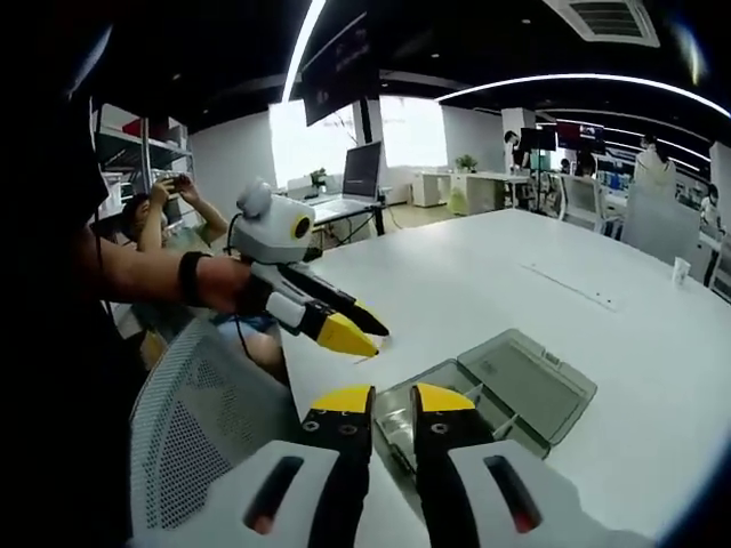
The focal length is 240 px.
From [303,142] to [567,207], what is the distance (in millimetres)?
4429

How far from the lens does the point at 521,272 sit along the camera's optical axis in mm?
527

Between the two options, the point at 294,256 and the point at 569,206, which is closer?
the point at 294,256

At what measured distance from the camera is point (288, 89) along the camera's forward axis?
2.964m

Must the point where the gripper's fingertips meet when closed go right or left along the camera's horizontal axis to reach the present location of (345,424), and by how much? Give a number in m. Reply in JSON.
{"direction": "left", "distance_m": 0.025}

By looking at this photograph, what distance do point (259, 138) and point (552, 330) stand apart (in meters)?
5.043

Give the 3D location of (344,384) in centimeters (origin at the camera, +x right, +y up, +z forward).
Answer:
(-5.3, -14.5, 30.7)

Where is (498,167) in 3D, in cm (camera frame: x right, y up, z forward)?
(330.0, 319.7, 583.3)

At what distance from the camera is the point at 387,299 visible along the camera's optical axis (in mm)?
492

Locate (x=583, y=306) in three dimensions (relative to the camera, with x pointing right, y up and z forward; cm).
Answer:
(40.6, -5.6, 36.5)

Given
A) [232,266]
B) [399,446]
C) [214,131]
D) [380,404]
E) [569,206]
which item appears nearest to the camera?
[399,446]

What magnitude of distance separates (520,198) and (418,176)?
7.081 ft

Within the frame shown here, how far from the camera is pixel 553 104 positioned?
3488 millimetres

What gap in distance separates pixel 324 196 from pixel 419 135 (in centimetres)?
359.7

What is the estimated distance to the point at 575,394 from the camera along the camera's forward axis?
19.6 centimetres

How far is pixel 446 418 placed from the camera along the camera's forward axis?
0.077 metres

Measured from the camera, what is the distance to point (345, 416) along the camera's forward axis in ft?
0.262

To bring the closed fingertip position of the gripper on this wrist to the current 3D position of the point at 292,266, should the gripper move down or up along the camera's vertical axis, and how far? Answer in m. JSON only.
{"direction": "up", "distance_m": 0.069}

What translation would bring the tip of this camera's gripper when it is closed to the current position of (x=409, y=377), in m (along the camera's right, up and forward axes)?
(0.024, -0.078, 0.179)

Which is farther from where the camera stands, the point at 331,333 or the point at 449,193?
the point at 449,193

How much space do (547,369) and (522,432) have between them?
114 millimetres

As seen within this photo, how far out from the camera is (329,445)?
0.205ft

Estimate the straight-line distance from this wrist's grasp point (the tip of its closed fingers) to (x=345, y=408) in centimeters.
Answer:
5.0

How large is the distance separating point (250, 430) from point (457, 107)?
6787mm

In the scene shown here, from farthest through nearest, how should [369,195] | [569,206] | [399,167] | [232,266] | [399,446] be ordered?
[399,167] → [569,206] → [369,195] → [232,266] → [399,446]

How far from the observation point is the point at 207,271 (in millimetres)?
209

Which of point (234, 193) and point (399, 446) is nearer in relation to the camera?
point (399, 446)
